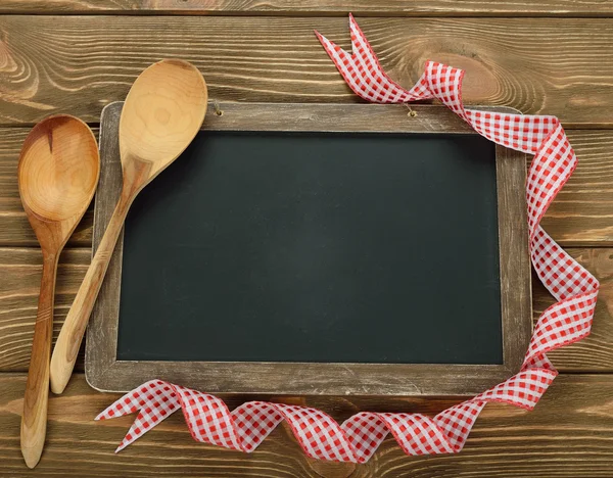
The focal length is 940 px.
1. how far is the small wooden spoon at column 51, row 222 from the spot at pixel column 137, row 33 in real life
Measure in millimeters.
177 mm
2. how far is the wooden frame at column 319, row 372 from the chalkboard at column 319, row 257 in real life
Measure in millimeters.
90 mm
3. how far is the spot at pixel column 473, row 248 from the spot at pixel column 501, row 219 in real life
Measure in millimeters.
32 mm
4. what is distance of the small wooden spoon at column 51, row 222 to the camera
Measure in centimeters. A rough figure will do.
75 cm
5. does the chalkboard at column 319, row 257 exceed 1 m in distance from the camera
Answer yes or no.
no
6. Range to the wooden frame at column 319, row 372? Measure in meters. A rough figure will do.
0.74 m
